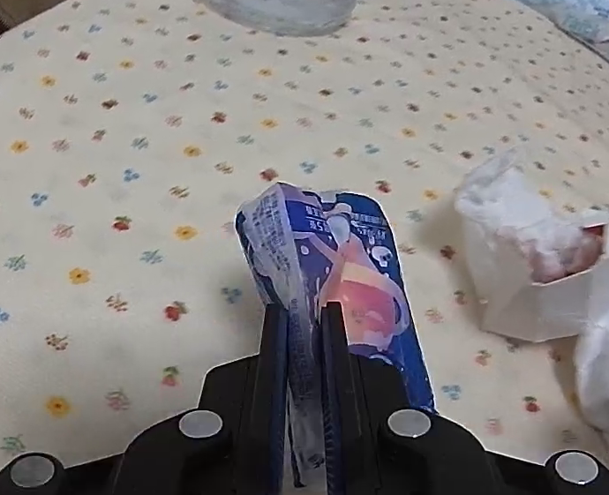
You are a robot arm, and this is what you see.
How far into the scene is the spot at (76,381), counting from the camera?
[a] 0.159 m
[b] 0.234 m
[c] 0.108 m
a
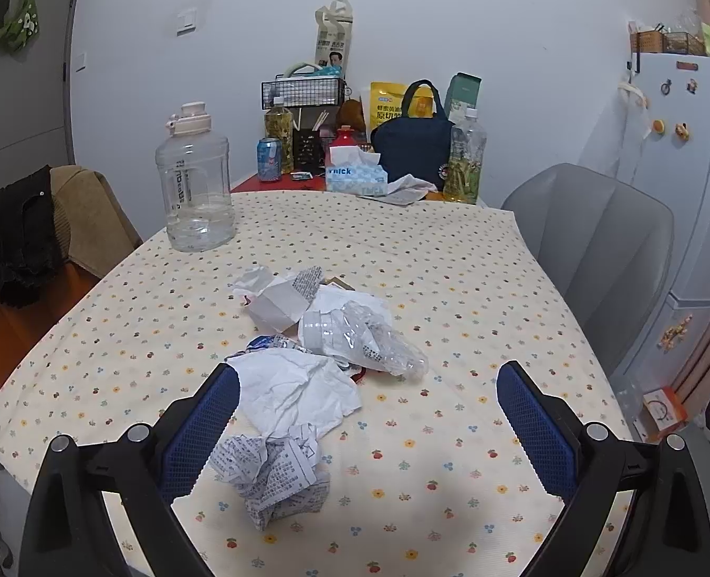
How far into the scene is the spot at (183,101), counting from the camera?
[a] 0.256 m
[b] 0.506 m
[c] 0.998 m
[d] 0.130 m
c
